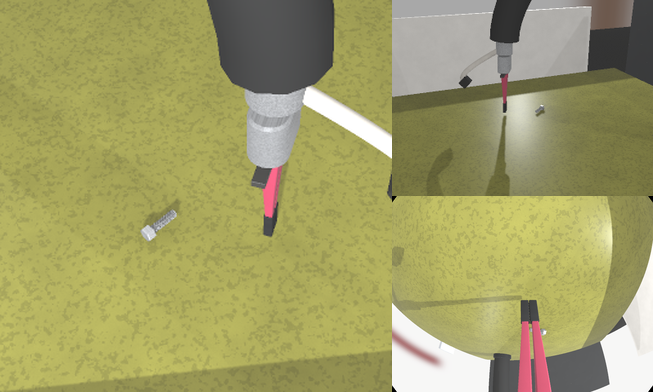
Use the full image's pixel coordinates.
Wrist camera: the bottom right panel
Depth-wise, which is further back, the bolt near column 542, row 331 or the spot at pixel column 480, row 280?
bolt near column 542, row 331
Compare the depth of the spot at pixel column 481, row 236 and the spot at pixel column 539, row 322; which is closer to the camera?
spot at pixel column 481, row 236
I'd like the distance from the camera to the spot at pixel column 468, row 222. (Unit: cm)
6.3
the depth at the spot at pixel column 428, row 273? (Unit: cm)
9.5
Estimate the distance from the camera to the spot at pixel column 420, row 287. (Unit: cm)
11.2
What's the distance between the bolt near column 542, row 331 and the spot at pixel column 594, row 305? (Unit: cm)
11.9
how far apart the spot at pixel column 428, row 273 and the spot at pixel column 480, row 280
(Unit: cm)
8.9
